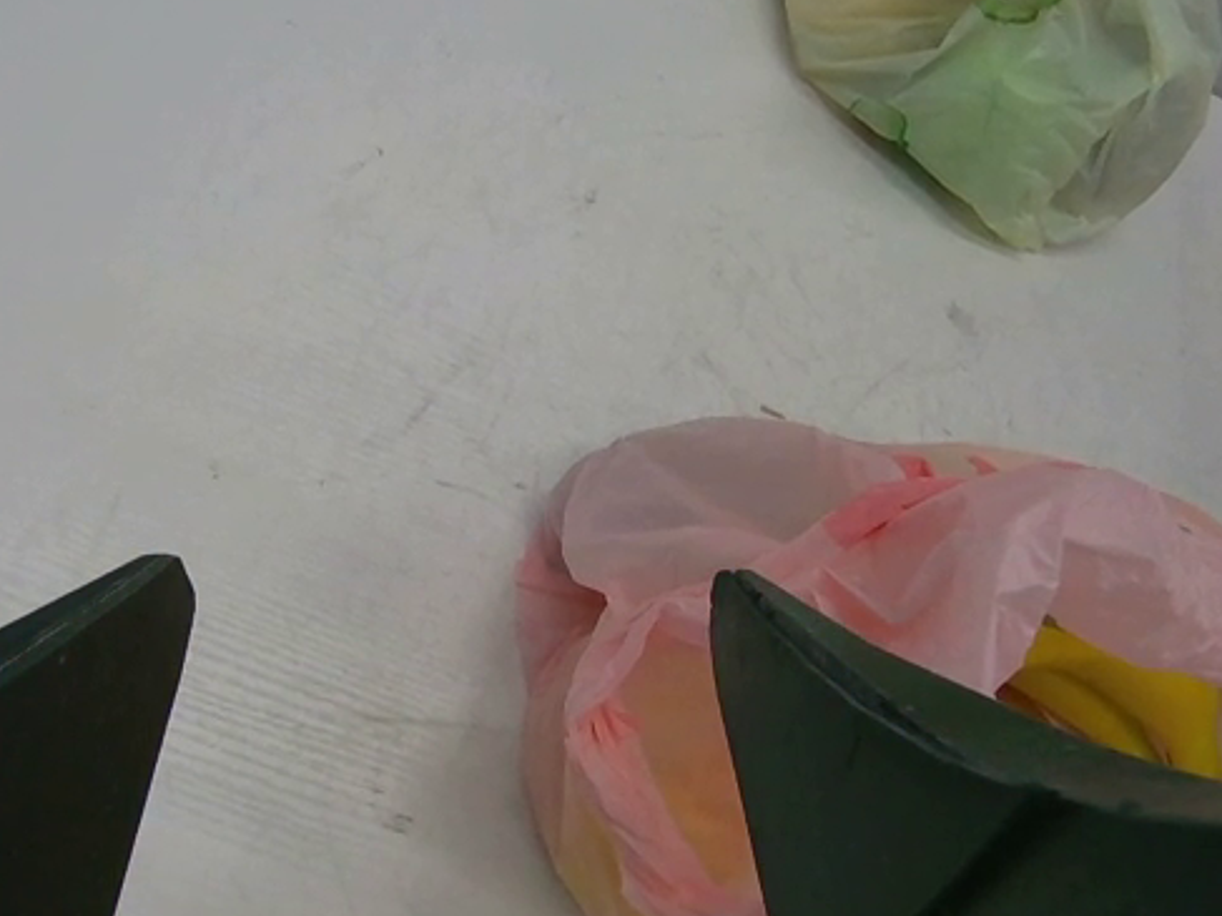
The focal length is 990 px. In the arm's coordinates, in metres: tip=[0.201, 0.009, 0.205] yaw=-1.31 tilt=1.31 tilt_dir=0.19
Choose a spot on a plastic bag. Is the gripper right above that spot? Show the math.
Plastic bag: pixel (1012, 16)
Spot straight below the gripper: (305, 753)
Error right in the image ≈ 0.279 m
Error up in the image ≈ 0.326 m
Image right, in the arm's axes = (cos(yaw), sin(yaw)) = (cos(-1.31), sin(-1.31)) = (0.258, -0.966)
Image up, in the arm's axes = (-sin(yaw), cos(yaw)) = (0.966, 0.258)
Move = error right × image right + error up × image up = 0.279 × (0.258, -0.966) + 0.326 × (0.966, 0.258) = (0.387, -0.185) m
New position = tip + move = (0.201, 0.009) + (0.387, -0.185) = (0.588, -0.176) m
Distance to move = √(0.387² + (-0.185)²) = 0.429 m
Lined up (within 0.02 m)? 0.429 ≥ 0.02, so no
